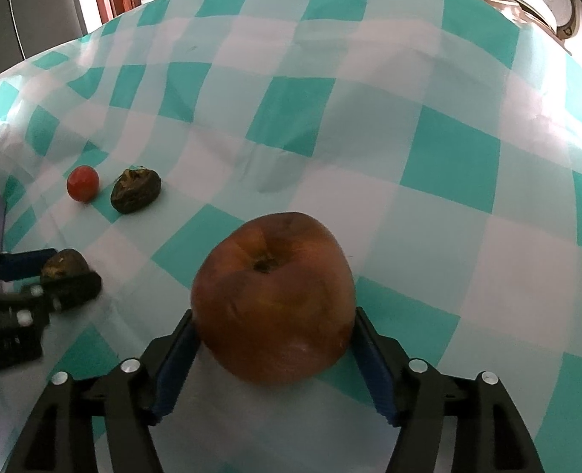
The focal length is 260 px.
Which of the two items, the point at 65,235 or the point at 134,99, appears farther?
the point at 134,99

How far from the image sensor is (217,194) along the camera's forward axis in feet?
0.571

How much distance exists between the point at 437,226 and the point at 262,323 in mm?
96

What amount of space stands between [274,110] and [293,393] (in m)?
0.168

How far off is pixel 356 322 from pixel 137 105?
0.921 ft

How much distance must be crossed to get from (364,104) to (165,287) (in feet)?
0.515

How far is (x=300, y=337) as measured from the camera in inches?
2.87

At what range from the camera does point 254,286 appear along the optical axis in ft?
0.249

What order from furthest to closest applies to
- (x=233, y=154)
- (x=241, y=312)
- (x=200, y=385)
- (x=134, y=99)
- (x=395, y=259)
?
(x=134, y=99), (x=233, y=154), (x=395, y=259), (x=200, y=385), (x=241, y=312)

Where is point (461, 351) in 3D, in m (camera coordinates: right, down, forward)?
(0.069, 0.044, 0.081)

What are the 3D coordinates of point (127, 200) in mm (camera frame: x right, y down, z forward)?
(-118, -28, 162)

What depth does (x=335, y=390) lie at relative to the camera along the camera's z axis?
3.85 inches

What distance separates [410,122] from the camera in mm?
130

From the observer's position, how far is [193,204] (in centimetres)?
17.0

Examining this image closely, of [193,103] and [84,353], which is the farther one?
[193,103]

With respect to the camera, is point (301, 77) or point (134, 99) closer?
point (301, 77)

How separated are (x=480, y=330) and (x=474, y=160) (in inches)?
3.49

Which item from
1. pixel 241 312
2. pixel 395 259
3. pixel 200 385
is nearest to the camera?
pixel 241 312

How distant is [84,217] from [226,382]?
0.179m

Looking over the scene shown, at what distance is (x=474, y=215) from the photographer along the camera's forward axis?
106 millimetres

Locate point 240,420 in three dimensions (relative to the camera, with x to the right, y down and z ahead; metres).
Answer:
(-0.020, 0.078, 0.090)

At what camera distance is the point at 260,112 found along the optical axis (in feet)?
0.556

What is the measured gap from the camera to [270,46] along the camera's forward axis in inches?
6.34
